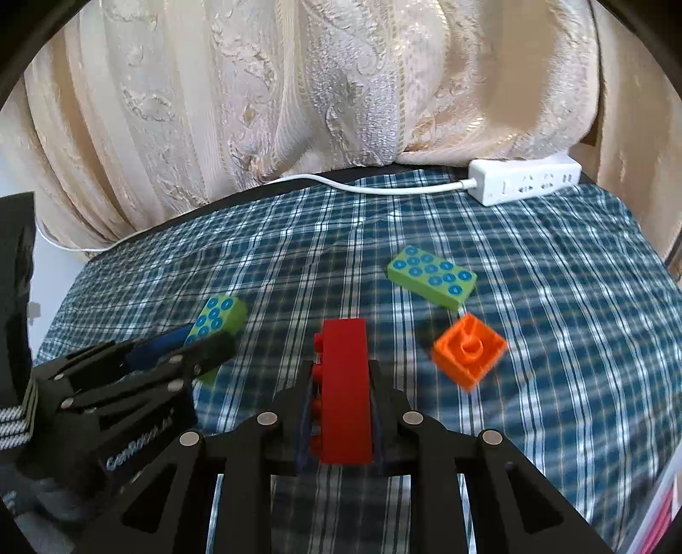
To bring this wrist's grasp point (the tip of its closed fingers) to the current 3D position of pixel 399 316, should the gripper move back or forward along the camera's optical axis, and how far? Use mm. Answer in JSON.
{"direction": "forward", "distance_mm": 49}

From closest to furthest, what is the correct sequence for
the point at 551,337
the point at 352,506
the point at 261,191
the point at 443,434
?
the point at 443,434 → the point at 352,506 → the point at 551,337 → the point at 261,191

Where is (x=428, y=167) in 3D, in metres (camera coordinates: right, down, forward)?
(0.112, -0.174, 0.300)

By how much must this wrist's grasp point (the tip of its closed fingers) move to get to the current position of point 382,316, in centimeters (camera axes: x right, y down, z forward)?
(2.6, -2.5, 5.2)

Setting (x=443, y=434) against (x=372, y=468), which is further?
(x=372, y=468)

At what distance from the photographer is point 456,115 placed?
0.250 meters

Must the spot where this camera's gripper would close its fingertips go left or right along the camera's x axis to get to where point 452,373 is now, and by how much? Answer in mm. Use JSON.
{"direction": "right", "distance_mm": 60}

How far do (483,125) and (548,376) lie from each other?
27.8 centimetres

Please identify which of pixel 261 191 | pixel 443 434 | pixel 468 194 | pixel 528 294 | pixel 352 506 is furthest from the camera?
pixel 261 191

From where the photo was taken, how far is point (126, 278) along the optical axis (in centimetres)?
32.6

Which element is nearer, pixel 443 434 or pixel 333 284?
pixel 443 434

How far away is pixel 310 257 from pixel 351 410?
0.171 m

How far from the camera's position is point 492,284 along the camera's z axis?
0.176 m

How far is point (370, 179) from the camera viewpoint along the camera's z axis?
0.314 meters

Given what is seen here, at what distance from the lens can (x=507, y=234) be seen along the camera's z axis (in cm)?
20.6

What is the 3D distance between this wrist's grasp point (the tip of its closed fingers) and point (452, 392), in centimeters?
6.5

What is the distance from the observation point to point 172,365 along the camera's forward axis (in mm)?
100

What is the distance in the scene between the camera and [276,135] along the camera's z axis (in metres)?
0.291

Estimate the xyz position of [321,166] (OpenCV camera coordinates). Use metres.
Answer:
(-0.031, -0.191, 0.342)

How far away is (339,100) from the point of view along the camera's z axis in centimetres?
21.8

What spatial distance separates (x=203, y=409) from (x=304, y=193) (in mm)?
288

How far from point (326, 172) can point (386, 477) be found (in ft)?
1.199

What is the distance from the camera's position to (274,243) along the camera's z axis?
27.0 centimetres

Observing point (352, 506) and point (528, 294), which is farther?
point (528, 294)

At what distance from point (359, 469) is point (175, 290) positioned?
267 mm

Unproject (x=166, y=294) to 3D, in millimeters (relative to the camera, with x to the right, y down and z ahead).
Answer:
(-210, -7, 261)

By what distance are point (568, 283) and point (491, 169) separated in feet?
0.442
